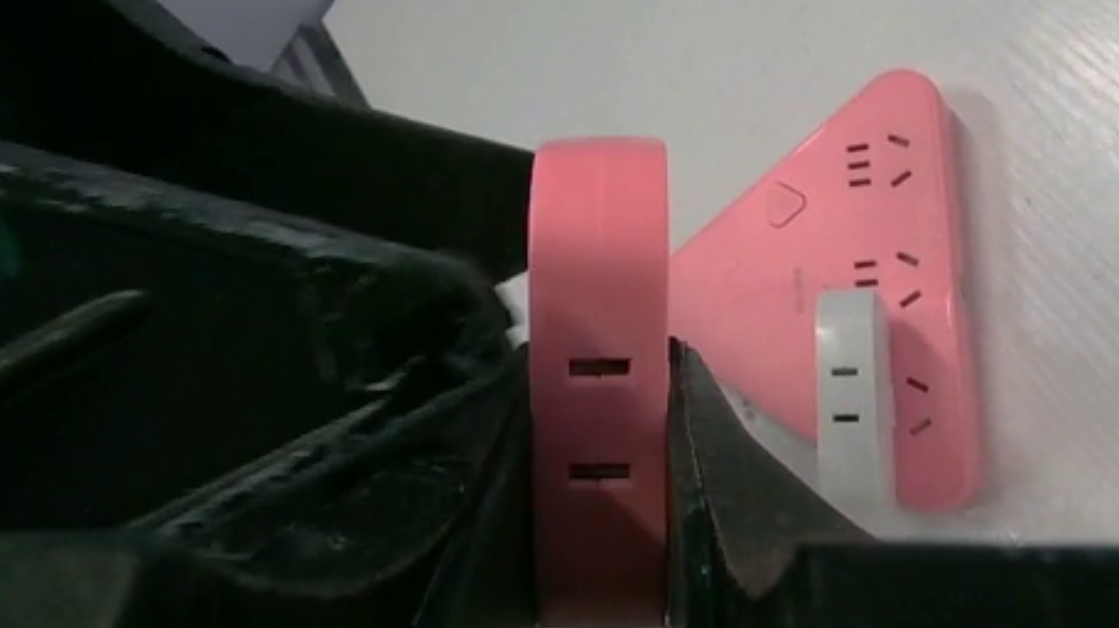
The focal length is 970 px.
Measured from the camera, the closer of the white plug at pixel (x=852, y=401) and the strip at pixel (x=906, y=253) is the white plug.
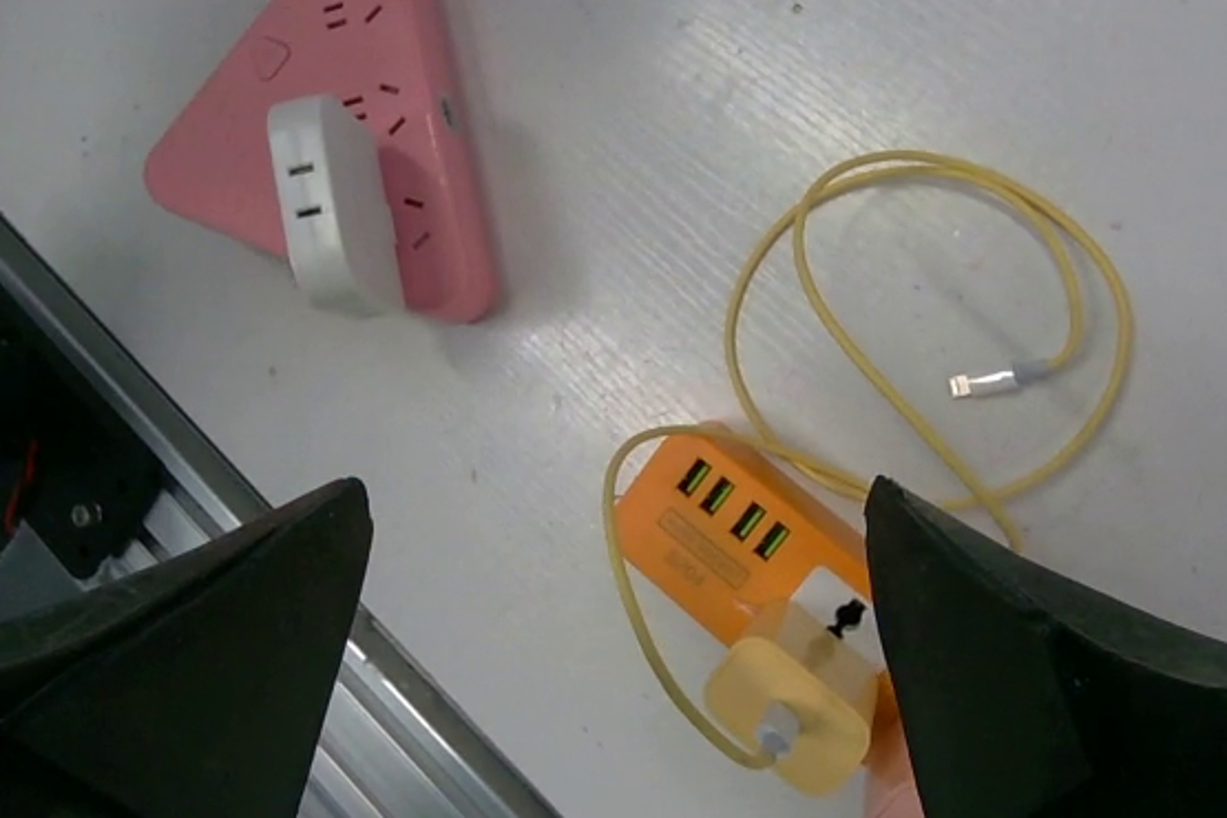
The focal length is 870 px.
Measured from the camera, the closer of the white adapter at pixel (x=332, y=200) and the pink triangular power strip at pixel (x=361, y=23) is the white adapter.
